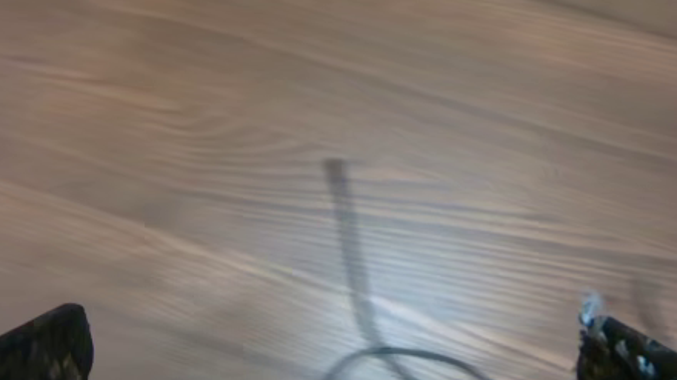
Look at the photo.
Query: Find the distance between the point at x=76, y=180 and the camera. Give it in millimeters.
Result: 454 mm
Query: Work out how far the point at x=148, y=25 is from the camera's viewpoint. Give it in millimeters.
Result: 507 mm
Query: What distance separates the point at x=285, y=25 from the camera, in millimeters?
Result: 519 mm
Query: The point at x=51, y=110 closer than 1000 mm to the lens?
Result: Yes
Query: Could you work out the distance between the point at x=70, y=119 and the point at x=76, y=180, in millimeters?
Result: 63 mm
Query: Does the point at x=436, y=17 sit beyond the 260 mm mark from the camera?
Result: Yes
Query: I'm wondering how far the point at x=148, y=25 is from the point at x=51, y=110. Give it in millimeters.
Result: 126 mm
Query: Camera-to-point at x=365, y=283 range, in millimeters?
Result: 447 mm
